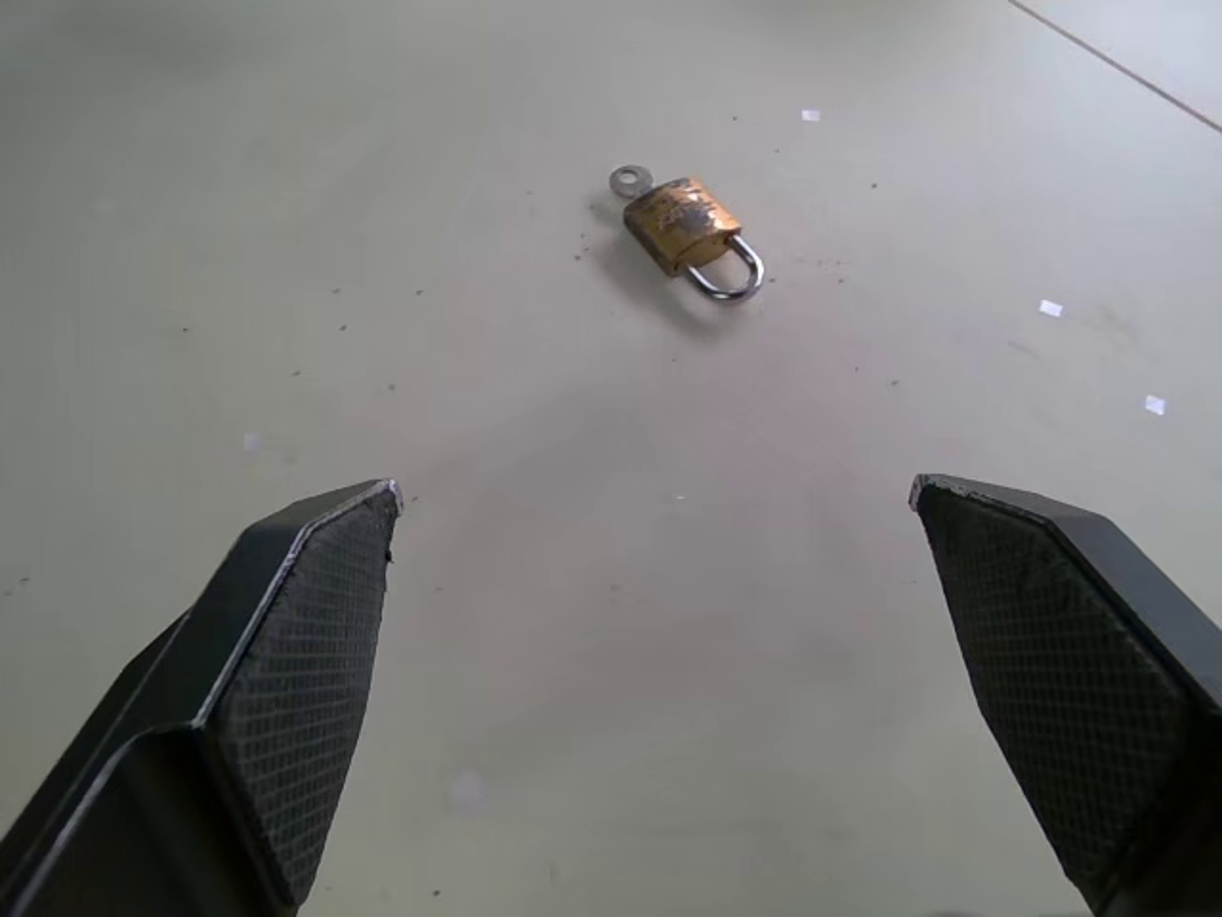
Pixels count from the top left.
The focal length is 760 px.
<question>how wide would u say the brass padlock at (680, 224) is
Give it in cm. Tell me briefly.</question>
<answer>The brass padlock at (680, 224) measures 2.4 cm across.</answer>
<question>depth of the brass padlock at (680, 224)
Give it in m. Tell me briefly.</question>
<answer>The z-distance from the camera to the brass padlock at (680, 224) is 0.202 m.</answer>
